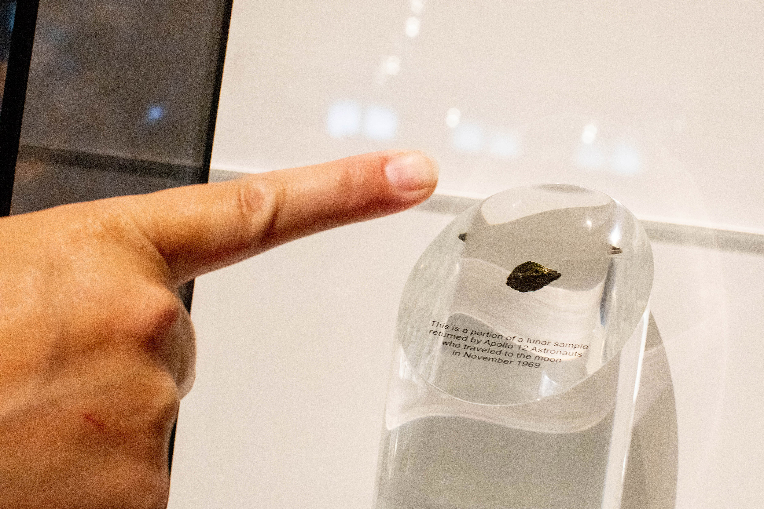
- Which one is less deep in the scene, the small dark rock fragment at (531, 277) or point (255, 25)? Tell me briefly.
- That's the small dark rock fragment at (531, 277).
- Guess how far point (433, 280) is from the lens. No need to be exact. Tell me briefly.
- Roughly 7 inches from the viewpoint.
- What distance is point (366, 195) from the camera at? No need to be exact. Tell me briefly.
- Around 5 inches.
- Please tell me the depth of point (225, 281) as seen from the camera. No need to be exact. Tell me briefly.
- Somewhere near 9 inches.
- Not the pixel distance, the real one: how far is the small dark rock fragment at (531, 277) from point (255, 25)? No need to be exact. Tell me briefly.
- Somewhere around 5 inches.
